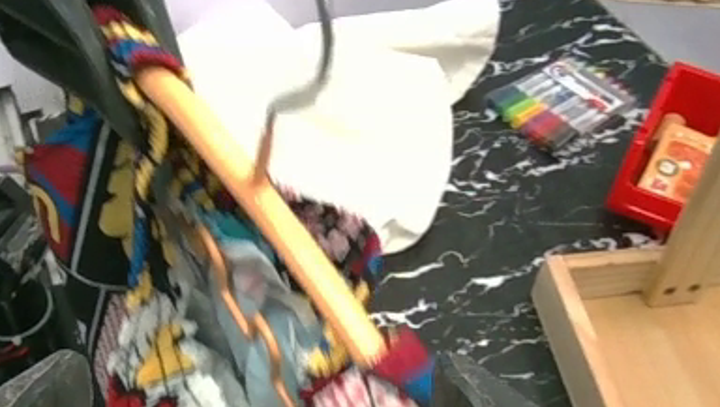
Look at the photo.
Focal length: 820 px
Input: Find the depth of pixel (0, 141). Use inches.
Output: 32.9in
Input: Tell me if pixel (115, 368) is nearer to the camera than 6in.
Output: No
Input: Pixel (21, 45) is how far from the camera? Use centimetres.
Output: 30.7cm
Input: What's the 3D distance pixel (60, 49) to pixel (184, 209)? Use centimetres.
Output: 7.3cm
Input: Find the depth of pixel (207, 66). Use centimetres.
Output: 86.5cm
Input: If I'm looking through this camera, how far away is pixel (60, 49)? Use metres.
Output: 0.292m
